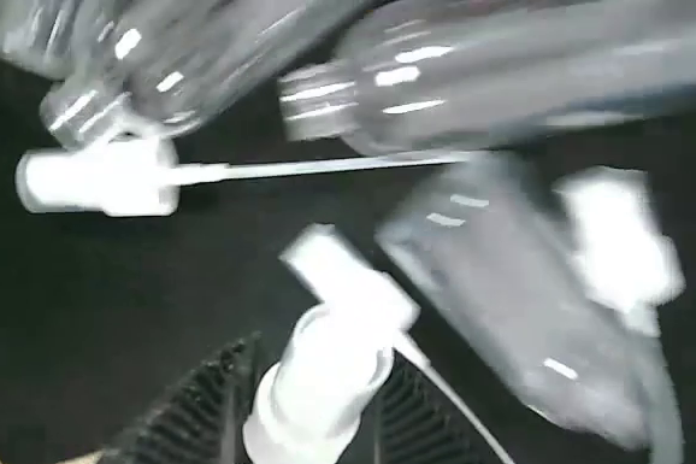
Q1. How far should the jaws open to grab the white spray cap at x=113, y=180, in millimetres? Roughly is fine. Format: JSON
A1. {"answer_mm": 19}

Q2. Give the 3D distance separating the bottle at x=446, y=72 and the white spray cap at x=113, y=180. Measure in millimetres. Roughly is fine. Format: JSON
A2. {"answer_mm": 102}

Q3. Quick one: depth of the white spray cap at x=113, y=180, in millimetres? Roughly is fine. Format: JSON
A3. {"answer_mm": 166}

